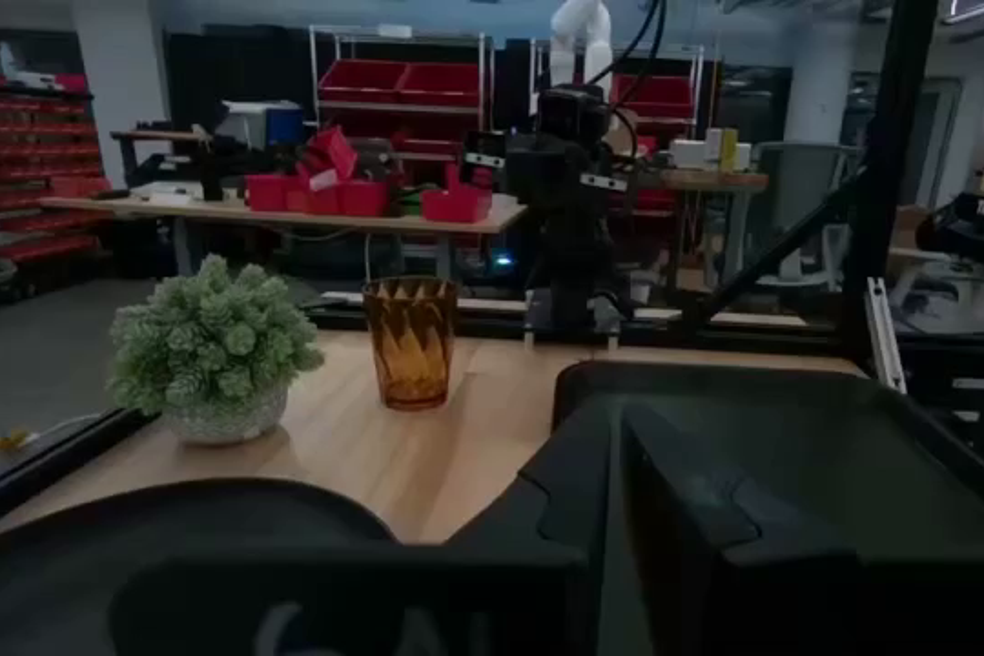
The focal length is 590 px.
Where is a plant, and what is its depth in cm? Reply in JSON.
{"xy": [214, 343], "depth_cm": 42.4}
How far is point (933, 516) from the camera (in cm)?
42.6
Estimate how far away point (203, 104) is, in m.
4.073
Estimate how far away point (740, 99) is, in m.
4.079
